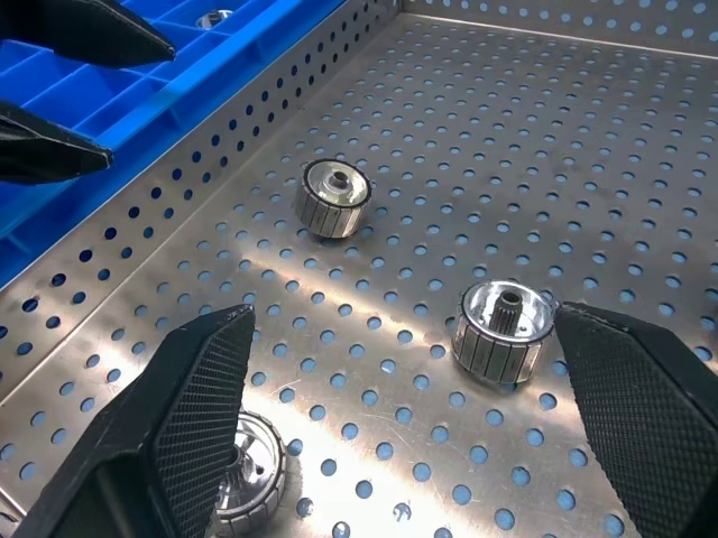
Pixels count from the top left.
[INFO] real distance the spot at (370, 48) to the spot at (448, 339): 10.6 inches
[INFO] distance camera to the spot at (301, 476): 6.7 inches
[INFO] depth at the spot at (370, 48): 14.3 inches
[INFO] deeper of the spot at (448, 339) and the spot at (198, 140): the spot at (198, 140)
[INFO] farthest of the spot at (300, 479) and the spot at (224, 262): the spot at (224, 262)
